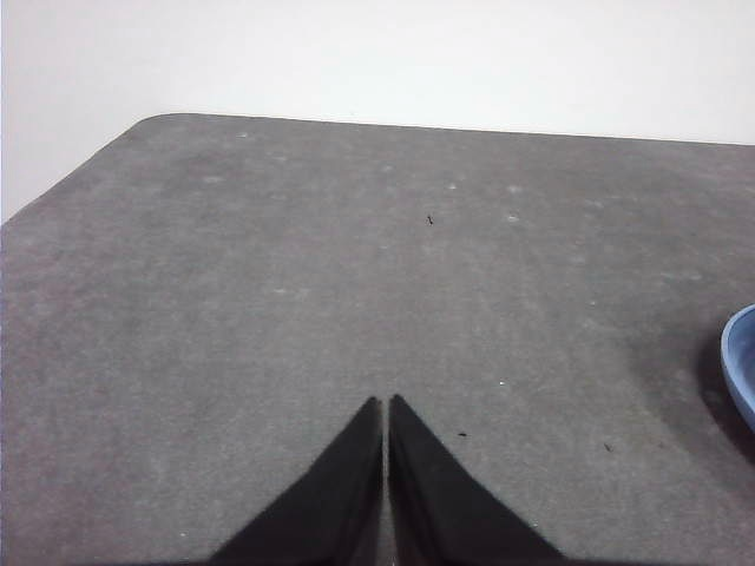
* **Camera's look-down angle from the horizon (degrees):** 33°
